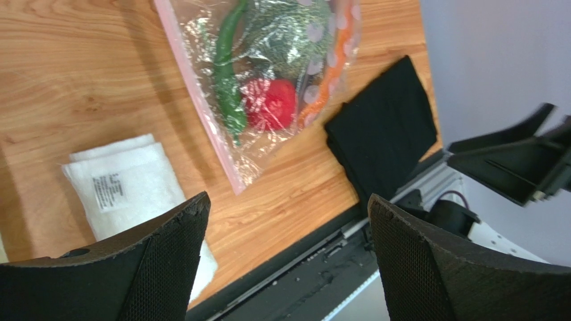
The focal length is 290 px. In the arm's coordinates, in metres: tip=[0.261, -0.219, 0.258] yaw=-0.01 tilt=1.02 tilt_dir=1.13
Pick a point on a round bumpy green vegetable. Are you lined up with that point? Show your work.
Round bumpy green vegetable: at (288, 38)
Spot straight below the gripper: (180, 181)
Gap right in the picture ≈ 0.103 m
Gap up in the picture ≈ 0.168 m
Picture right, in the arm's axes = (cos(yaw), sin(yaw)) = (cos(-0.01), sin(-0.01)) = (1.000, -0.010)
Picture up, in the arm's axes = (-sin(yaw), cos(yaw)) = (0.010, 1.000)
Move = gap right × picture right + gap up × picture up = 0.103 × (1.000, -0.010) + 0.168 × (0.010, 1.000) = (0.105, 0.167) m
Goal = tip + move = (0.261, -0.219) + (0.105, 0.167) = (0.366, -0.052) m
Distance to move = √(0.105² + 0.167²) = 0.197 m
Lined up (within 0.02 m)? 0.197 ≥ 0.02, so no
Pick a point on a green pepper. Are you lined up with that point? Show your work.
Green pepper: at (226, 87)
Spot straight below the gripper: (180, 181)
Gap right in the picture ≈ 0.041 m
Gap up in the picture ≈ 0.106 m
Picture right, in the arm's axes = (cos(yaw), sin(yaw)) = (cos(-0.01), sin(-0.01)) = (1.000, -0.010)
Picture up, in the arm's axes = (-sin(yaw), cos(yaw)) = (0.010, 1.000)
Move = gap right × picture right + gap up × picture up = 0.041 × (1.000, -0.010) + 0.106 × (0.010, 1.000) = (0.042, 0.106) m
Goal = tip + move = (0.261, -0.219) + (0.042, 0.106) = (0.303, -0.113) m
Distance to move = √(0.042² + 0.106²) = 0.114 m
Lined up (within 0.02 m)? 0.114 ≥ 0.02, so no
